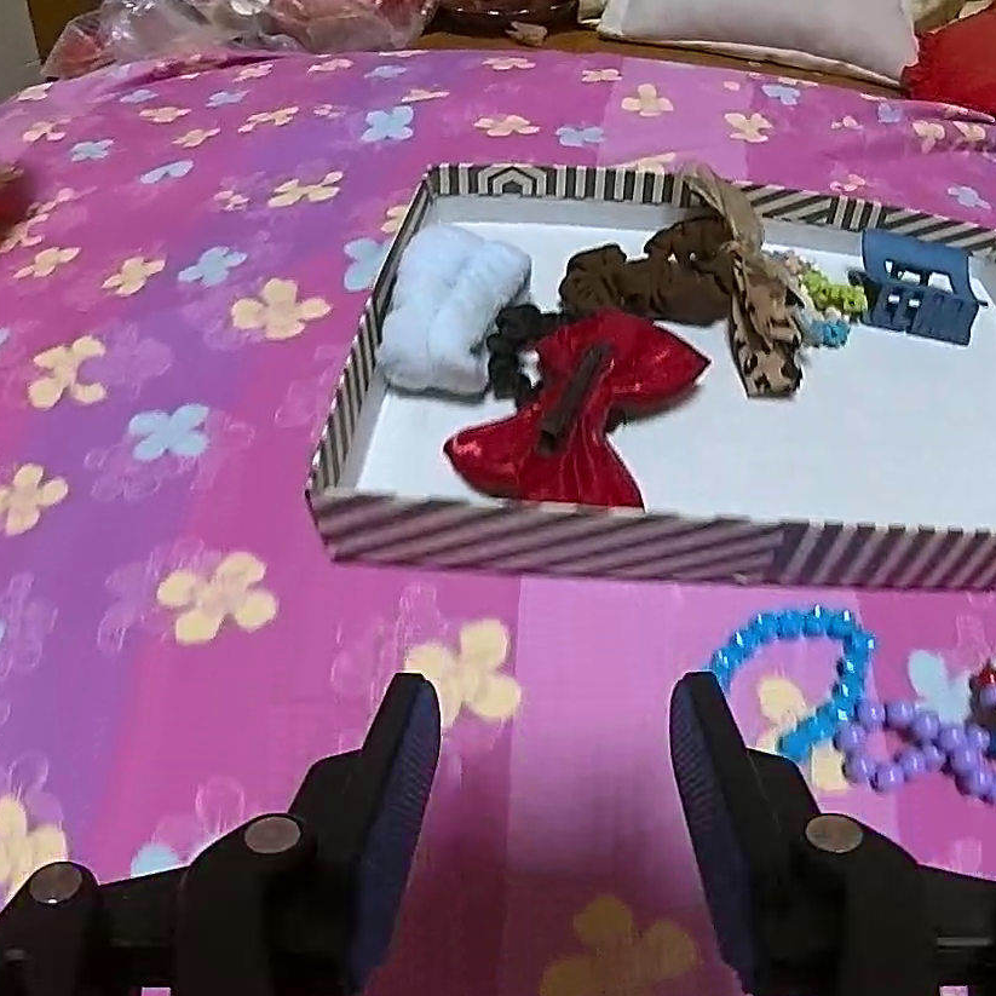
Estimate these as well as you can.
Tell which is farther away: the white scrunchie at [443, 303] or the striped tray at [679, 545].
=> My answer is the white scrunchie.
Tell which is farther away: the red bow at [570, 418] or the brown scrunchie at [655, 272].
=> My answer is the brown scrunchie.
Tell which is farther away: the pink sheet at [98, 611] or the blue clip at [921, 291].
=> My answer is the blue clip.
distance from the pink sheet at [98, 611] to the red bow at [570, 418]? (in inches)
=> Straight line: 7.1 in.
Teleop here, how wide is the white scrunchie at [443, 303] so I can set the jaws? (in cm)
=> I'd put it at 4.2 cm.
